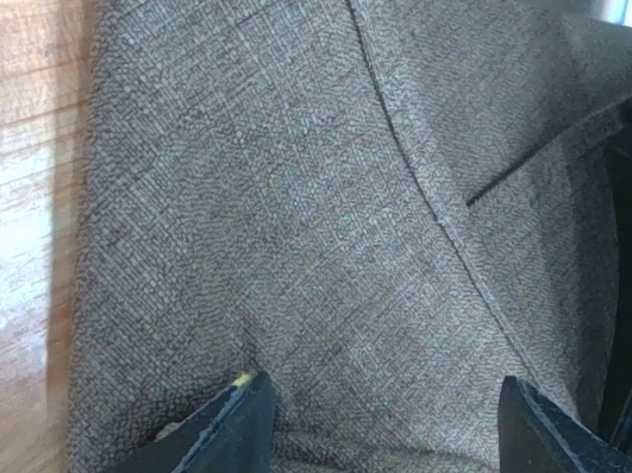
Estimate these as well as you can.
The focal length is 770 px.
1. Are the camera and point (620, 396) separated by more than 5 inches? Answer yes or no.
Yes
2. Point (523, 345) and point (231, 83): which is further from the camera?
Point (523, 345)
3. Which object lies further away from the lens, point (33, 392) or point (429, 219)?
Point (429, 219)
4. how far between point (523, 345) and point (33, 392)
Approx. 5 inches
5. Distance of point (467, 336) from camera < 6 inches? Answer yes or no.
No
